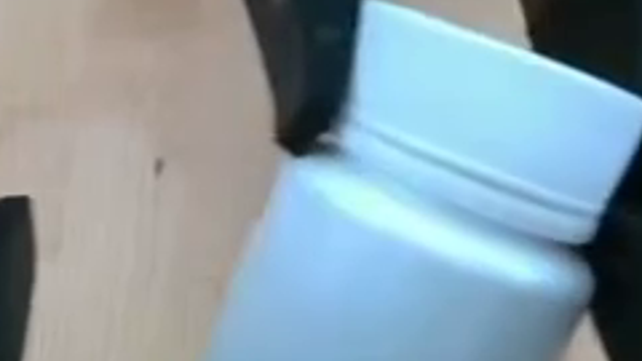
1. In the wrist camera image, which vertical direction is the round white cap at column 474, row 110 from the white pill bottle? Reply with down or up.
Up.
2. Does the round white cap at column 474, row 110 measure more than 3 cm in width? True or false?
False.
